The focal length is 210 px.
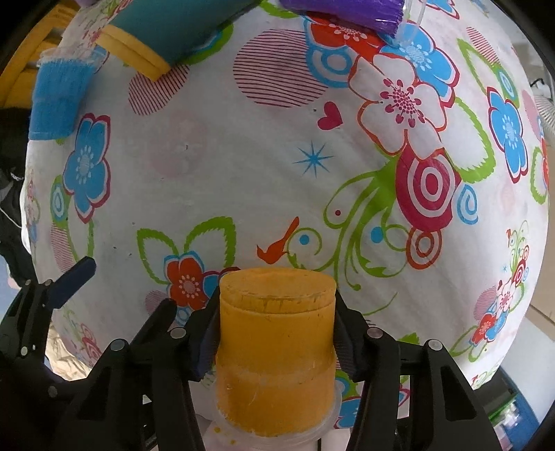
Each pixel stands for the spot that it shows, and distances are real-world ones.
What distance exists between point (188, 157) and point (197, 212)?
0.029 m

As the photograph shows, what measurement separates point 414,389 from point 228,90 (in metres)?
0.159

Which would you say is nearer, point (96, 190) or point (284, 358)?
point (284, 358)

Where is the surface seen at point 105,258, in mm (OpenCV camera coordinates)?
(-121, 15, 116)

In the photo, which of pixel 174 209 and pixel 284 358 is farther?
pixel 174 209

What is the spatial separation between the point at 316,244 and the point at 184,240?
0.224 feet

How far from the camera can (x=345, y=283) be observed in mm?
104

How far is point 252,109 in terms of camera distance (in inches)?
3.47

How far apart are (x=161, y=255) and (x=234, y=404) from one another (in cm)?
8.9

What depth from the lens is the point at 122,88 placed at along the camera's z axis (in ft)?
0.289

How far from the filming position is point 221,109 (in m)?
0.089

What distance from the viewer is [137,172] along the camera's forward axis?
0.328 ft

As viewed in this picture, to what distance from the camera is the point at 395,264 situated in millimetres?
101

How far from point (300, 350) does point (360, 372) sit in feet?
0.085

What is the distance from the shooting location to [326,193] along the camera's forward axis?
0.310 feet

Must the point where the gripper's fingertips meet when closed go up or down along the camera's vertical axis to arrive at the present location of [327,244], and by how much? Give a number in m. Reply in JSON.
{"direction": "up", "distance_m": 0.033}

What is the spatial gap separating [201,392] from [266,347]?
0.397 feet

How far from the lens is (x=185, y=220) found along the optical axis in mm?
103

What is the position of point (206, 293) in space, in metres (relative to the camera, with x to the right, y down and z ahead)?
(-0.039, 0.031, 0.112)

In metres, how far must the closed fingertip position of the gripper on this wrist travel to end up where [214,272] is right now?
0.043

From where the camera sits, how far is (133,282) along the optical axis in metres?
0.116

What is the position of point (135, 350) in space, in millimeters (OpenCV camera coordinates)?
(-58, 47, 64)

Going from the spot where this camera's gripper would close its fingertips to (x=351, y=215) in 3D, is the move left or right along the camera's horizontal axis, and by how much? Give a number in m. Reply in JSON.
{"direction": "right", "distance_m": 0.035}

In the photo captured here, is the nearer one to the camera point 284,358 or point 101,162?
point 284,358

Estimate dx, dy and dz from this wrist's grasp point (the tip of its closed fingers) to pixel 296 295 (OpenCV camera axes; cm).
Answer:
(0.7, -1.4, -5.0)
